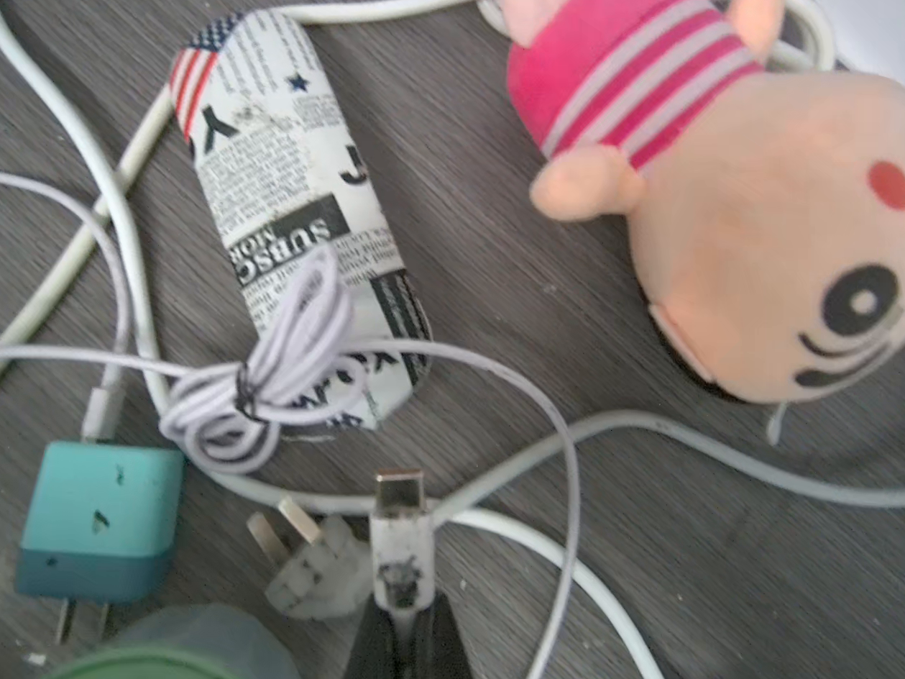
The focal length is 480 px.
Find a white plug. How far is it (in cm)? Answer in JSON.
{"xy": [400, 545], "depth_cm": 7.7}
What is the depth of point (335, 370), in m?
0.159
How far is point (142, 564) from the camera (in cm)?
15.6
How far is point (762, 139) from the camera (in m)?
0.146
